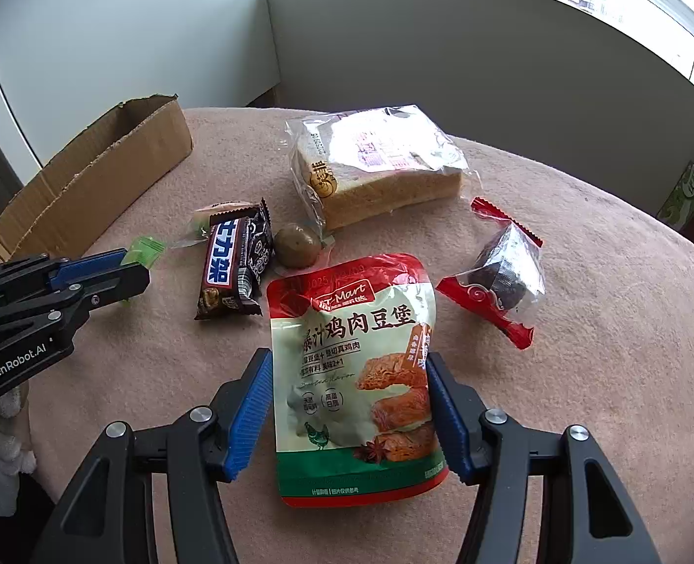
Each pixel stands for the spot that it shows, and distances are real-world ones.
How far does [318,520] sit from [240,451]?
6.5 cm

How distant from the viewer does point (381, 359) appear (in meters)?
0.10

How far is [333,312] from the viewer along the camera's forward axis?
114mm

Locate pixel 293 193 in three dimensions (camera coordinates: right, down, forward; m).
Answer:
(-0.039, -0.065, 0.213)

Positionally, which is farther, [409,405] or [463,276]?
[463,276]

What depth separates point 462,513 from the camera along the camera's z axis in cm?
9.7

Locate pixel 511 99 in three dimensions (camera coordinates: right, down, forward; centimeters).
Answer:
(35.9, -39.7, 50.1)

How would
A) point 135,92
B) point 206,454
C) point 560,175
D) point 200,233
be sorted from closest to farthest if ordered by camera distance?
1. point 206,454
2. point 200,233
3. point 560,175
4. point 135,92

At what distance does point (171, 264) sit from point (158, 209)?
0.238 feet

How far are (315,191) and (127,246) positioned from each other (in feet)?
0.54

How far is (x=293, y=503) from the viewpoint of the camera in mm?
90

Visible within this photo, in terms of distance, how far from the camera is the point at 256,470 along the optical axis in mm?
113

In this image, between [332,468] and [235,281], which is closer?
[332,468]

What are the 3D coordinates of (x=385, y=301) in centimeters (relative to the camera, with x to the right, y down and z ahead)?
(1.5, 0.7, 11.5)

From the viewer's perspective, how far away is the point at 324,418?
10.2 cm

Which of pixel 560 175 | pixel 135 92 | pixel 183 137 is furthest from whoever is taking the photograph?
pixel 135 92

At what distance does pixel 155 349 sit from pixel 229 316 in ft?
0.17

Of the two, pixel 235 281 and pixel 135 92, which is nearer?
pixel 235 281

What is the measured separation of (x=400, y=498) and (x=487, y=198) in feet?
0.65

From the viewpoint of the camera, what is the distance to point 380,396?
9.8cm

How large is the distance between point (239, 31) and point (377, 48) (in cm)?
31.5

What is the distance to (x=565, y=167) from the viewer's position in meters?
0.56

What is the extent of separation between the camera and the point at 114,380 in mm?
135
